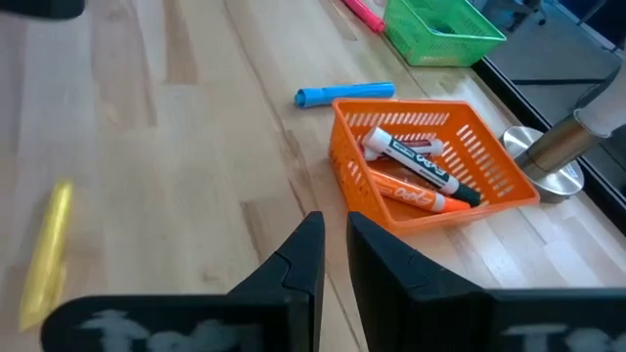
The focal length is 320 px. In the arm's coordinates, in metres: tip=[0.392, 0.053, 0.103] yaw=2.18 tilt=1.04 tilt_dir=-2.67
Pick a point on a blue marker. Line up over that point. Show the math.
Blue marker: at (311, 97)
Going straight down, the gripper lands at: (282, 315)
Gap right in the image ~ 0.012 m
Gap up in the image ~ 0.195 m
Image right, in the arm's axes = (cos(yaw), sin(yaw)) = (cos(2.18), sin(2.18)) = (-0.572, 0.820)
Image up, in the arm's axes = (-sin(yaw), cos(yaw)) = (-0.820, -0.572)
Move = gap right * image right + gap up * image up = 0.012 * (-0.572, 0.820) + 0.195 * (-0.820, -0.572) = (-0.167, -0.102) m
New position = tip + move = (0.392, 0.053) + (-0.167, -0.102) = (0.225, -0.049) m
Length of the move = sqrt((-0.167)**2 + (-0.102)**2) = 0.196 m
Lined up to begin with (within 0.02 m)? 0.196 >= 0.02, so no
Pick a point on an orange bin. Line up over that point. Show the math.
Orange bin: at (474, 159)
Going straight down, the gripper lands at: (282, 315)
Gap right in the image ~ 0.167 m
Gap up in the image ~ 0.141 m
Image right, in the arm's axes = (cos(yaw), sin(yaw)) = (cos(2.18), sin(2.18)) = (-0.572, 0.820)
Image up, in the arm's axes = (-sin(yaw), cos(yaw)) = (-0.820, -0.572)
Move = gap right * image right + gap up * image up = 0.167 * (-0.572, 0.820) + 0.141 * (-0.820, -0.572) = (-0.211, 0.056) m
New position = tip + move = (0.392, 0.053) + (-0.211, 0.056) = (0.181, 0.109) m
Length of the move = sqrt((-0.211)**2 + 0.056**2) = 0.218 m
Lined up to begin with (within 0.02 m)? 0.218 >= 0.02, so no
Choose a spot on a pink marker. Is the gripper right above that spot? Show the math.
Pink marker: at (379, 27)
Going straight down, the gripper lands at: (282, 315)
Gap right in the image ~ 0.111 m
Gap up in the image ~ 0.390 m
Image right, in the arm's axes = (cos(yaw), sin(yaw)) = (cos(2.18), sin(2.18)) = (-0.572, 0.820)
Image up, in the arm's axes = (-sin(yaw), cos(yaw)) = (-0.820, -0.572)
Move = gap right * image right + gap up * image up = 0.111 * (-0.572, 0.820) + 0.390 * (-0.820, -0.572) = (-0.383, -0.132) m
New position = tip + move = (0.392, 0.053) + (-0.383, -0.132) = (0.009, -0.079) m
Length of the move = sqrt((-0.383)**2 + (-0.132)**2) = 0.405 m
Lined up (within 0.02 m)? 0.405 >= 0.02, so no
